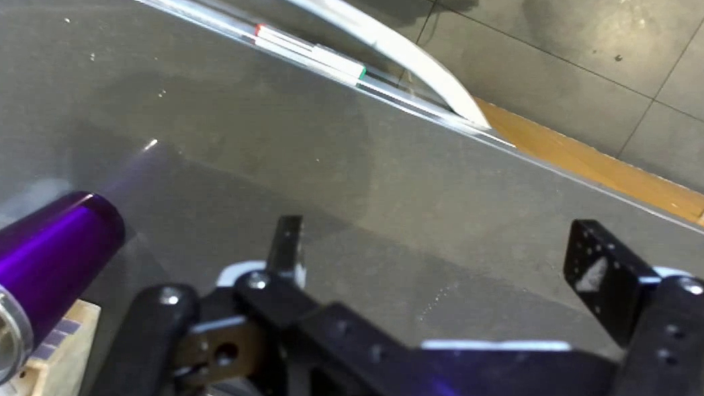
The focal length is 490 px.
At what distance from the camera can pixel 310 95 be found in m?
0.399

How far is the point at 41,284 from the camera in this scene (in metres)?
0.332

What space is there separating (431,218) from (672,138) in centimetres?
111.7

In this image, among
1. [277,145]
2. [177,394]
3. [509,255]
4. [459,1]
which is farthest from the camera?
[459,1]

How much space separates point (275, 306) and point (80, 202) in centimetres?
37.8

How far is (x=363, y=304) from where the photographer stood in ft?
1.528

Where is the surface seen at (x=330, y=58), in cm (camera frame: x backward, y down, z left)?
(-43.4, -12.4, 1.9)

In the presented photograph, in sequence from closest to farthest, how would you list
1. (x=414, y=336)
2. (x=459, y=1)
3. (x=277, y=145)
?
(x=277, y=145) < (x=414, y=336) < (x=459, y=1)

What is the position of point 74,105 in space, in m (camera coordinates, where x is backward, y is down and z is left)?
(-0.407, -0.077, 0.231)

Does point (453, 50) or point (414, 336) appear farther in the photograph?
point (453, 50)

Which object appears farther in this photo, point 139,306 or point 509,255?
point 509,255

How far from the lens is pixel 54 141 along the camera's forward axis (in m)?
0.418

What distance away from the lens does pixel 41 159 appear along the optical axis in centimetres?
42.4

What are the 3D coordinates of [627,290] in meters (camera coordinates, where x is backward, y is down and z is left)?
(-0.130, 0.024, -0.072)

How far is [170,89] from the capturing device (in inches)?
15.73

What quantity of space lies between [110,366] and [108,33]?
0.372m

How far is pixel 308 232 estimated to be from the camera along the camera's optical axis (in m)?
0.442

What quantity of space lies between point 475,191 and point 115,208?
1.037 ft

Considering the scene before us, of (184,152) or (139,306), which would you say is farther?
(184,152)

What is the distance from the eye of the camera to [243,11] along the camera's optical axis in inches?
18.47

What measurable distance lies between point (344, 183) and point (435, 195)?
0.080 metres

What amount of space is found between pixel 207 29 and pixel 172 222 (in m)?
0.172

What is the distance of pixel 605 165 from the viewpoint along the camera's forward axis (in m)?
1.116
